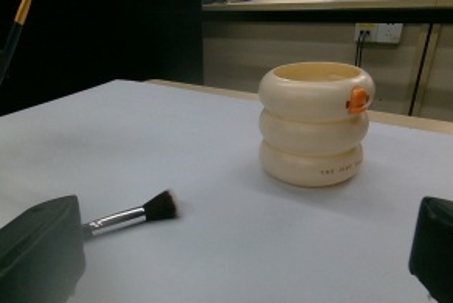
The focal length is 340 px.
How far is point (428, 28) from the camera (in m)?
1.262
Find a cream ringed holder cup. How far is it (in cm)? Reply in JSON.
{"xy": [317, 95], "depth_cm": 27.3}
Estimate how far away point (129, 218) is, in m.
0.286
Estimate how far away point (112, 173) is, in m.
0.373
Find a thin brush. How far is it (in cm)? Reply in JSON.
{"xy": [157, 210], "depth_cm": 29.0}
